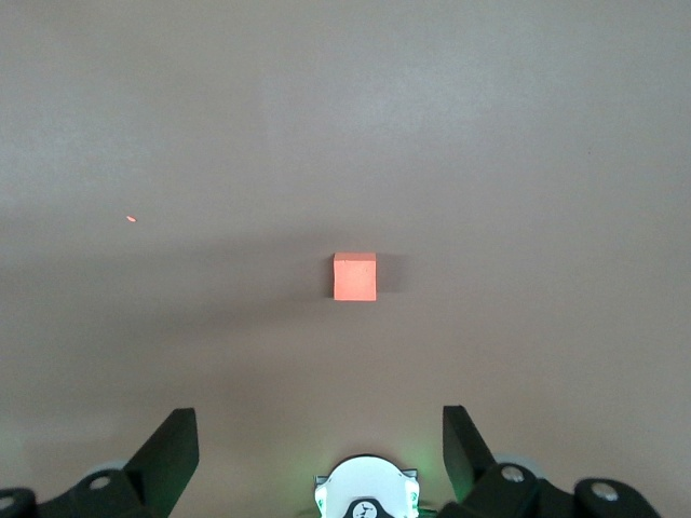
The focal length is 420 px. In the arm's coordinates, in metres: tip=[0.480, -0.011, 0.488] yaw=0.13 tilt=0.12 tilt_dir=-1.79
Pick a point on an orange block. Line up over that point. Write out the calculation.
Orange block: pixel (353, 269)
Where the gripper would land: (351, 224)
Error right in the image ~ 0.004 m
Error up in the image ~ -0.056 m
Image right, in the arm's axes = (cos(yaw), sin(yaw)) = (cos(0.13), sin(0.13)) = (0.992, 0.130)
Image up, in the arm's axes = (-sin(yaw), cos(yaw)) = (-0.130, 0.992)
Move = error right * image right + error up * image up = 0.004 * (0.992, 0.130) + (-0.056) * (-0.130, 0.992) = (0.011, -0.055) m
Goal = tip + move = (0.480, -0.011) + (0.011, -0.055) = (0.491, -0.066) m
Length of the move = sqrt(0.011**2 + (-0.055)**2) = 0.056 m
Lined up before the move (within 0.02 m)? 0.056 >= 0.02, so no
